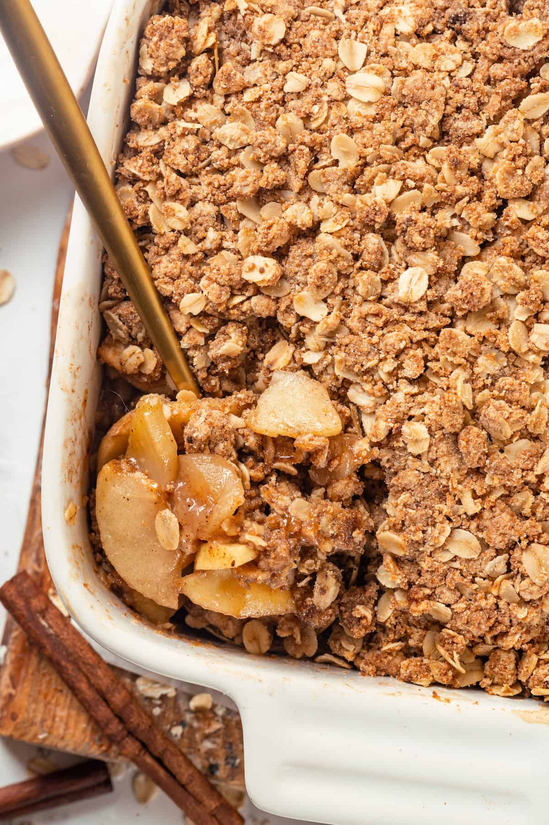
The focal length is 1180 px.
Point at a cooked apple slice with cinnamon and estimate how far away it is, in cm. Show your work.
Location: (135, 532)
Edge pixels: (109, 461), (165, 606)
Apparent span = √((165 − 109)² + (606 − 461)²) = 155 px
Physical span ≈ 5.6 cm
Depth = focal length × physical span ÷ apparent span = 1180 × 5.6 ÷ 155 = 42.6 cm
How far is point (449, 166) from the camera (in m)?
0.423
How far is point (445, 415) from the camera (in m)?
0.415
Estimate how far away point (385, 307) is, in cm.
42.4
